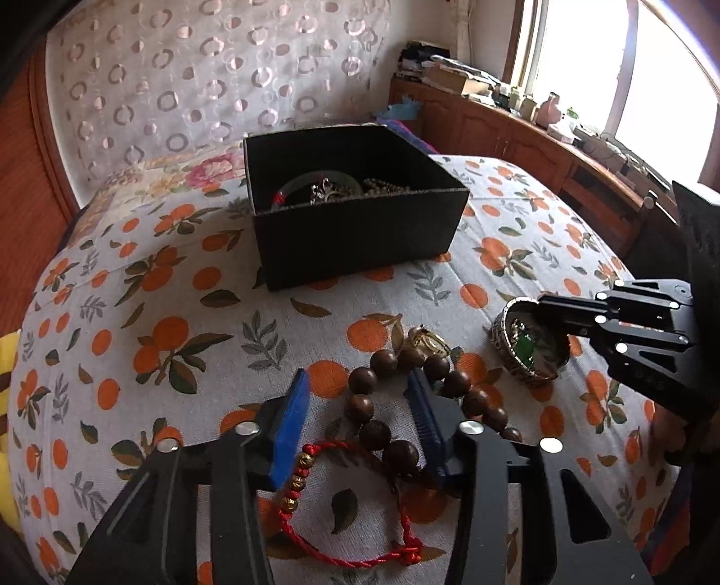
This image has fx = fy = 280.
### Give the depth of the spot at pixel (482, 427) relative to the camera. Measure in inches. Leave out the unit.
3

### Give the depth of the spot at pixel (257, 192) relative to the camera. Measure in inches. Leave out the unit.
8

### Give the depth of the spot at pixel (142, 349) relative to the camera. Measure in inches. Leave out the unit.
5

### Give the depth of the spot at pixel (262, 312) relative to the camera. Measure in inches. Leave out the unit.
6

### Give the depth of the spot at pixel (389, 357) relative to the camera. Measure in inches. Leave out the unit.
5

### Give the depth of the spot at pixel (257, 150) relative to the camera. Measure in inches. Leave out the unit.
7

